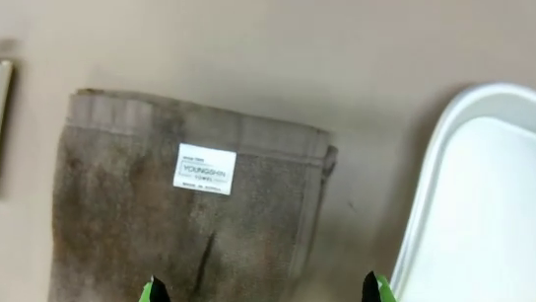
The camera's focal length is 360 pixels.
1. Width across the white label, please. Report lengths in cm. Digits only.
3.1
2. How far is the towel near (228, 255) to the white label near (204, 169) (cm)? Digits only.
4.8
